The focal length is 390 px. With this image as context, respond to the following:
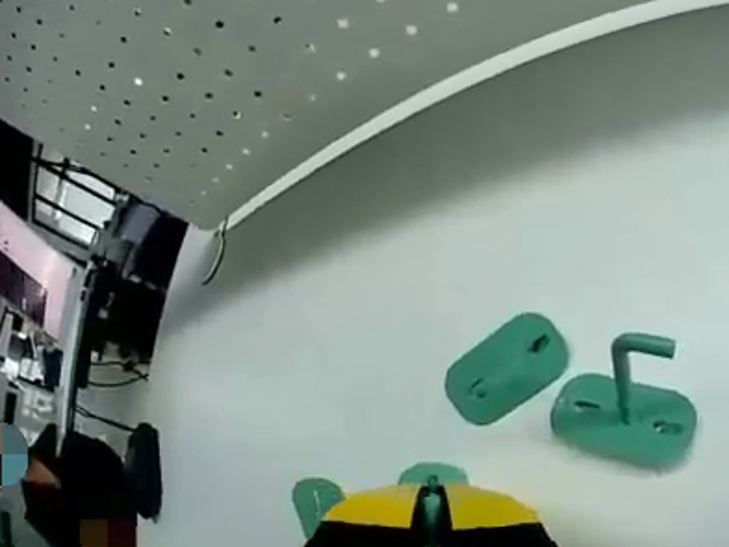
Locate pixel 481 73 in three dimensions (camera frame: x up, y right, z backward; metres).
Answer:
(0.120, 0.065, -0.204)

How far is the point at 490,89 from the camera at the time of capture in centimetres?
19.4

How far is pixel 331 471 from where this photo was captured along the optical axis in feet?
0.54

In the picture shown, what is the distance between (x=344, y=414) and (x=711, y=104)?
21.3 centimetres

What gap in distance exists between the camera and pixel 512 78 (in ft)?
0.61

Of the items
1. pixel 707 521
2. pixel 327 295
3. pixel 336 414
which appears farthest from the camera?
pixel 327 295

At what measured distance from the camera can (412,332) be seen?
165 millimetres

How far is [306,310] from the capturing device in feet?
0.74

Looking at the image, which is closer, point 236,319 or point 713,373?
point 713,373

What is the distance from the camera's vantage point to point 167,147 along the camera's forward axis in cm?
27.8

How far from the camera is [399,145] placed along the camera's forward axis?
8.98 inches

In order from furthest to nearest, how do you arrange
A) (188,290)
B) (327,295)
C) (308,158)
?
(188,290), (308,158), (327,295)

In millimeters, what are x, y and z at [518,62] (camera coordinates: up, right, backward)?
(124, 83, -189)

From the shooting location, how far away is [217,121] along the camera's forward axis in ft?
0.83

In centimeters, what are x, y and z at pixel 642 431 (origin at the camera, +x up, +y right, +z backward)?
(-4.4, 7.6, -8.3)

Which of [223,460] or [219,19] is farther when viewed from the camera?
[223,460]

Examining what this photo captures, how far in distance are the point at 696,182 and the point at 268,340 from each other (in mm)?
242

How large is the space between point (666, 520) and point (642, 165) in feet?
0.41

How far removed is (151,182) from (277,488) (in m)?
0.28

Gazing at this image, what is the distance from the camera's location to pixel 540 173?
0.15 metres

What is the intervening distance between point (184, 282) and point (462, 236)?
1.225 ft

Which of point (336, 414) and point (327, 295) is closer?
point (336, 414)

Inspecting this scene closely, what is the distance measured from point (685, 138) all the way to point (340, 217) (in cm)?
19.1
